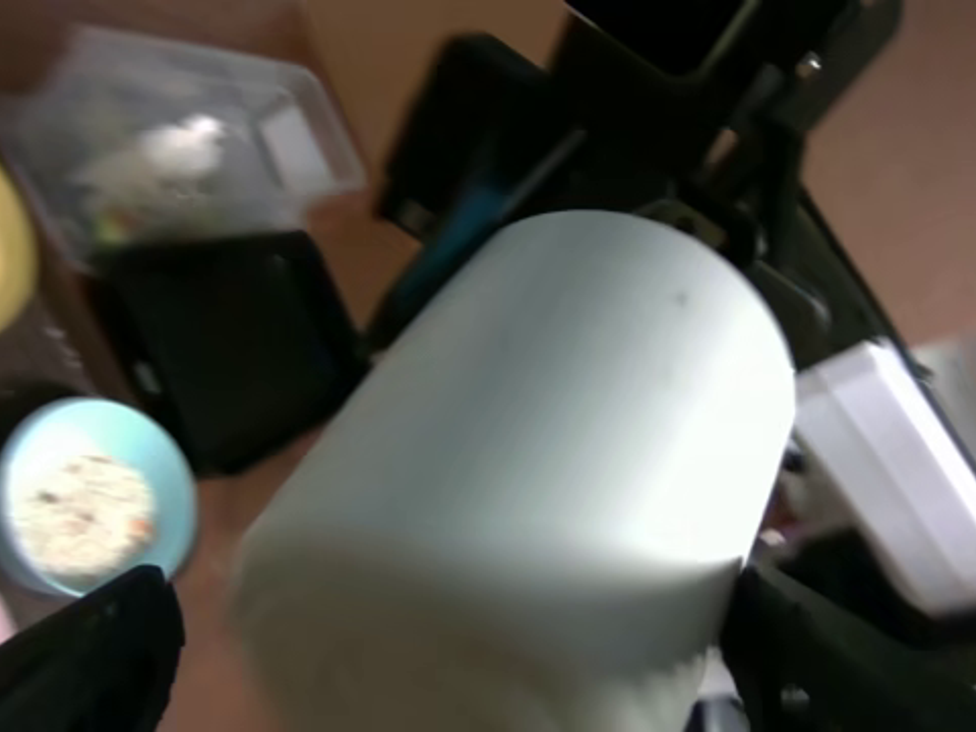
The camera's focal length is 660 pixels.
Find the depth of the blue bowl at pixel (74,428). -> 419 mm
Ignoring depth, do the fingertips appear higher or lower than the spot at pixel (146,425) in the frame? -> lower
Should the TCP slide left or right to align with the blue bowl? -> left
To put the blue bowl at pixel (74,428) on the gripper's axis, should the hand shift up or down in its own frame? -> down
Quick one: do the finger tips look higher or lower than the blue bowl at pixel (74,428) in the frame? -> lower
